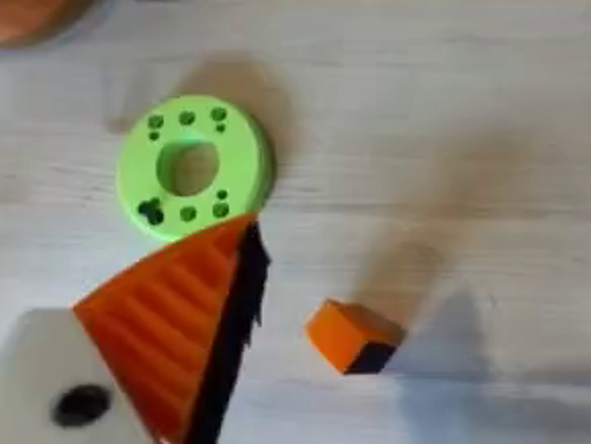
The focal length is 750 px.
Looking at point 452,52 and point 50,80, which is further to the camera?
point 50,80

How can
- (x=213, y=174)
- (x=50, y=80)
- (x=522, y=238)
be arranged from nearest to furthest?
(x=522, y=238) < (x=213, y=174) < (x=50, y=80)

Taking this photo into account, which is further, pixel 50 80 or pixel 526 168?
pixel 50 80

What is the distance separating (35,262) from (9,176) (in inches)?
2.46

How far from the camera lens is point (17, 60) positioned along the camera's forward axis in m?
0.535

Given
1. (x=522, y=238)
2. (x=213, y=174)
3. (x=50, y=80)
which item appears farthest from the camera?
(x=50, y=80)

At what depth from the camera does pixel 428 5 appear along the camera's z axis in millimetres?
456

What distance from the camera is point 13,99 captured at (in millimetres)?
527

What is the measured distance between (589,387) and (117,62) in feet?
1.167

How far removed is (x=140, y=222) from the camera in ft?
1.489

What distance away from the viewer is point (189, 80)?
1.615 feet

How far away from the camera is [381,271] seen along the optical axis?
425 mm

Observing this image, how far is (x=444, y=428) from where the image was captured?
395mm

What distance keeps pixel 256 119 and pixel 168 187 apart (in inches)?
2.63

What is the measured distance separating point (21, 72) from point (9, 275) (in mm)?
137

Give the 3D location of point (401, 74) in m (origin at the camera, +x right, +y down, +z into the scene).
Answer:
(0.065, -0.090, 0.450)

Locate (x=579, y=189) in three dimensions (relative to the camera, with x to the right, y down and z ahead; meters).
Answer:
(0.159, -0.018, 0.401)

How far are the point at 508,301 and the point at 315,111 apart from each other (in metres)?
0.164

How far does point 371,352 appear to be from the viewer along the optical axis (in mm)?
359

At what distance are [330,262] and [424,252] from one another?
5.5 centimetres

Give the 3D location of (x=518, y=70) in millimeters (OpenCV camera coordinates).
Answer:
(132, -90, 428)

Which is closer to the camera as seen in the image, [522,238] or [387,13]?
[522,238]

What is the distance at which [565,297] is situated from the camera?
391mm
